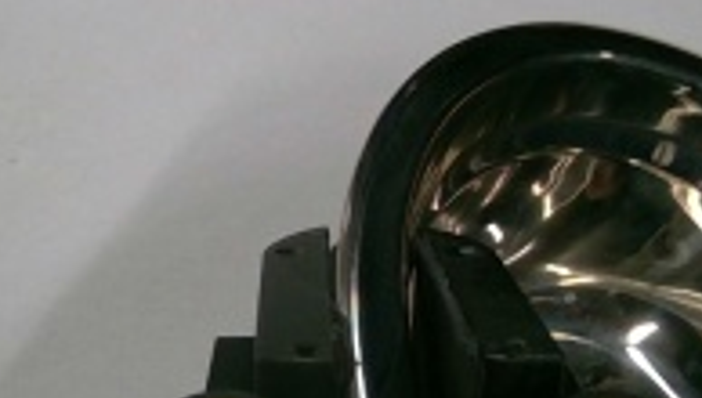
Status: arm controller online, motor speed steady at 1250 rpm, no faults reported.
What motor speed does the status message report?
1250 rpm
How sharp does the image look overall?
Soft and slightly blurry
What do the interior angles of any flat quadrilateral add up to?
The interior angles of a flat quadrilateral add up to 360 degrees.
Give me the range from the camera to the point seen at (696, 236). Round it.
Around 6 in.
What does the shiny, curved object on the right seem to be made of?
Polished metal
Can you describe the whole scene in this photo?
Two dark gripper fingers reach up from the bottom edge, on either side of the rim of a shiny, rounded metallic object. The object has a glossy interior full of bright reflections, and it stands out against a plain, pale grey background.
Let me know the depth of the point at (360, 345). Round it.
The point at (360, 345) sits about 3 in away.
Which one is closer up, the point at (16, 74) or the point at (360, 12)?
The closer one is the point at (16, 74).
